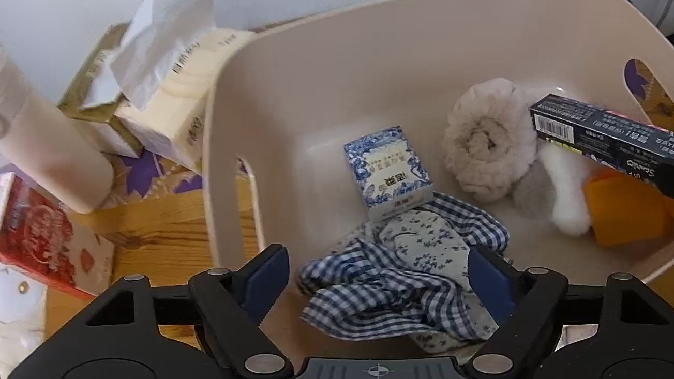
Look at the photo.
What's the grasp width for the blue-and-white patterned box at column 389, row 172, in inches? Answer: About 1.8 inches.
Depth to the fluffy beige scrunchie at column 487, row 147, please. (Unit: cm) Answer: 26.1 centimeters or so.
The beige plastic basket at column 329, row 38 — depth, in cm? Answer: 23.3 centimeters.
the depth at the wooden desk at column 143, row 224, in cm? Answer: 28.8 centimeters.
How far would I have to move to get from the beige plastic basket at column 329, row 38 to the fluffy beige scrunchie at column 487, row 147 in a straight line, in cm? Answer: Looks like 12.9 centimeters.
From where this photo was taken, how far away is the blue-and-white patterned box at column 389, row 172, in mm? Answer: Its depth is about 270 millimeters.
